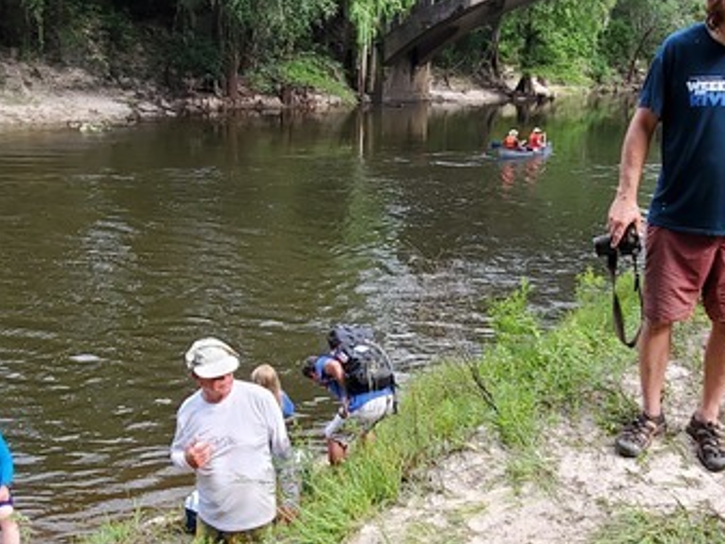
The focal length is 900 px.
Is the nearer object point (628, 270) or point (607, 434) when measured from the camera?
point (607, 434)

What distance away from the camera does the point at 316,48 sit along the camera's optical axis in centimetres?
3969

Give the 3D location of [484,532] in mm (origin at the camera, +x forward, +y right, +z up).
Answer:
(3470, 474, -1010)

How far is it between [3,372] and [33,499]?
2.55 m

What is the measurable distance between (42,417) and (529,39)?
46.3 metres

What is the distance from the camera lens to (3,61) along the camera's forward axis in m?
29.1

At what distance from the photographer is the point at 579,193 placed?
1929cm

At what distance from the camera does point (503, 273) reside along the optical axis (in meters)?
12.9

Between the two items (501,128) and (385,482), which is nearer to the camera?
(385,482)

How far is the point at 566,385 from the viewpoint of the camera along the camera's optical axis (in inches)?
178

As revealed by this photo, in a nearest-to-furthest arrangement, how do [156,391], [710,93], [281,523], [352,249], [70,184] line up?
[710,93] < [281,523] < [156,391] < [352,249] < [70,184]

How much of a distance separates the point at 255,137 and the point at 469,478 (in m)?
23.7

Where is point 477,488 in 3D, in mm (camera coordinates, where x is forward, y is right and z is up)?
(3776, 488, -916)

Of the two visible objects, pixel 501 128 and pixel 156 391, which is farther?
pixel 501 128

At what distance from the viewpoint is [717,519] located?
3405 mm

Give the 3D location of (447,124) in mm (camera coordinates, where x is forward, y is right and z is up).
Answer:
(33786, 3205, 5532)

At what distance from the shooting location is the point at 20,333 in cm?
1006

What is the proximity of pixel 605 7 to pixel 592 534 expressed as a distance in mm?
48802

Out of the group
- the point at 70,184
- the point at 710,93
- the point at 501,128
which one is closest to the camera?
the point at 710,93

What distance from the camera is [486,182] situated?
20486 millimetres

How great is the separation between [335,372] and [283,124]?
25546 millimetres

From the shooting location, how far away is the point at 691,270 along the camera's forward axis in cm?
354

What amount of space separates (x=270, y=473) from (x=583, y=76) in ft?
176
